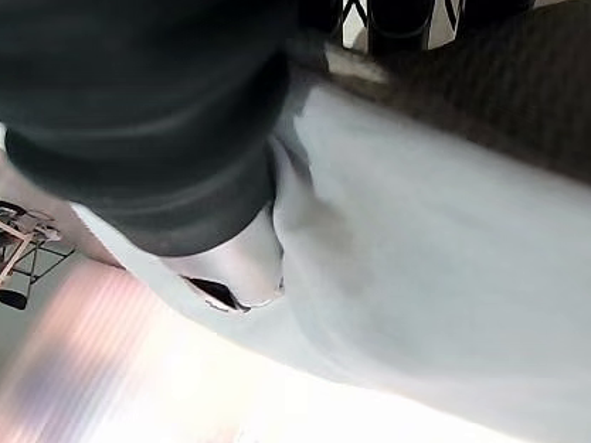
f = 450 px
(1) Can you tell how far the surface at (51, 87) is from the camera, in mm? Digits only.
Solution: 78
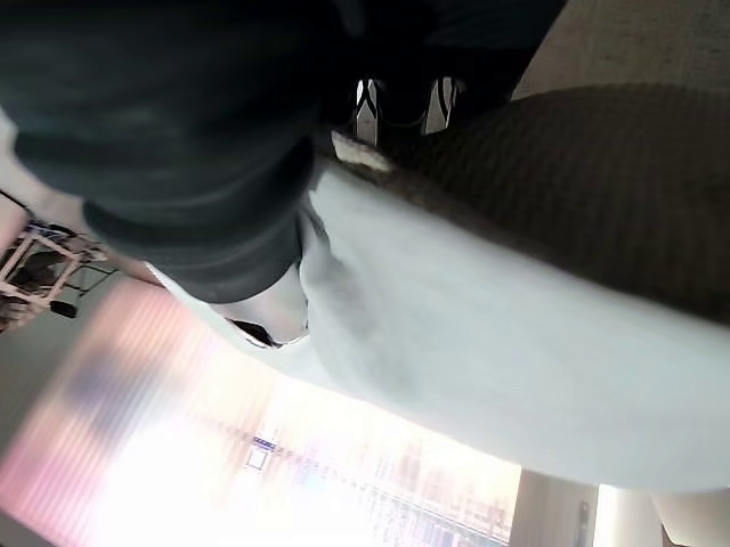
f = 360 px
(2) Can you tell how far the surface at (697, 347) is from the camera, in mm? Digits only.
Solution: 106
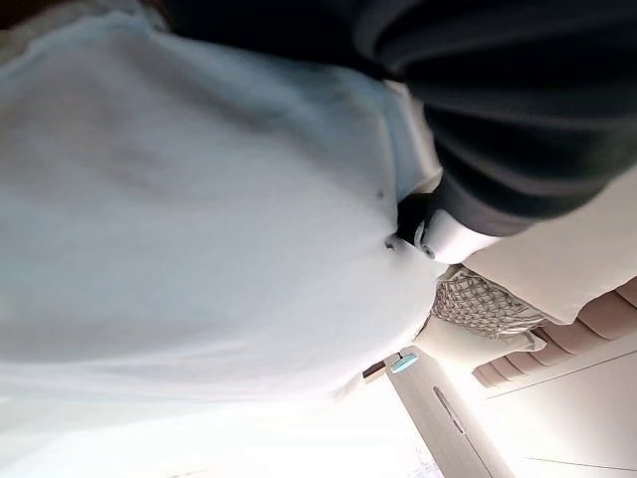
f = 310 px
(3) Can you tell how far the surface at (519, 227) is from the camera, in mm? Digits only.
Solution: 122
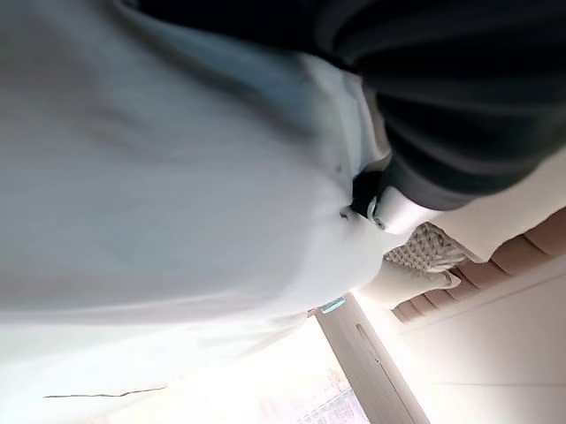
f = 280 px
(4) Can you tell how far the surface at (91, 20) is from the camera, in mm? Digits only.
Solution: 96
